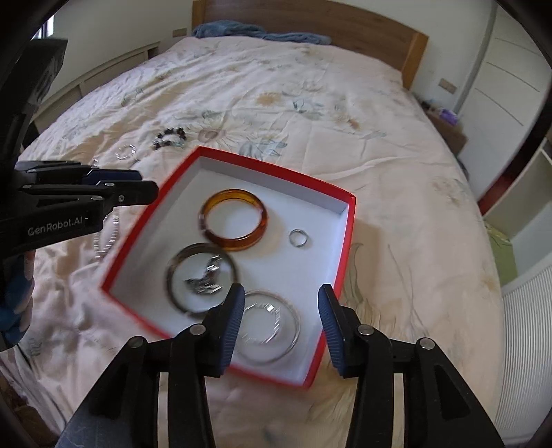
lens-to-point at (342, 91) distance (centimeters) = 56.1
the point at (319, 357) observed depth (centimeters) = 14.8
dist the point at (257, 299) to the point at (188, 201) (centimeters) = 14.3
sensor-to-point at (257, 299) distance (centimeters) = 19.8
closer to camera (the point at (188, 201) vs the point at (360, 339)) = point at (360, 339)
